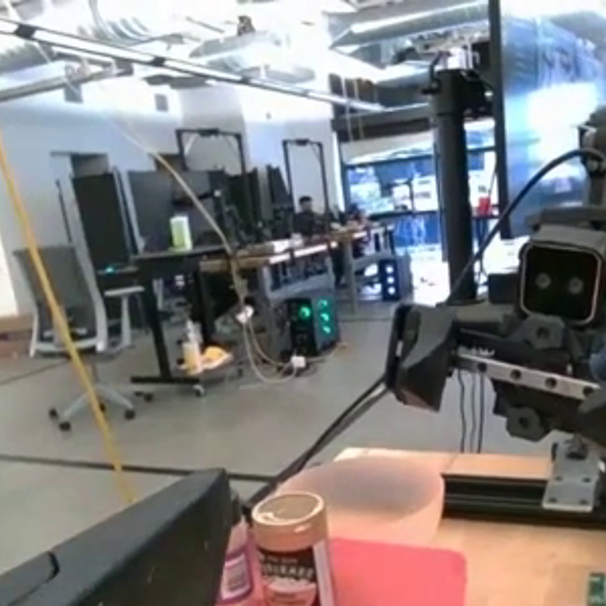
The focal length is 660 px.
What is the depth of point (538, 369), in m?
0.368
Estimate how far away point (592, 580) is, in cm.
51.5
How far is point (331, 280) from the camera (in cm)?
558.8
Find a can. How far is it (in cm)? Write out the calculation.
Position in the image: (294, 568)
Opposite edges: (258, 570), (329, 563)
Apparent size = √((329 − 258)² + (570 − 563)²) = 71 px
Physical size ≈ 5.6 cm
Depth = focal length × physical size ÷ apparent size = 660 × 5.6 ÷ 71 = 52.1 cm
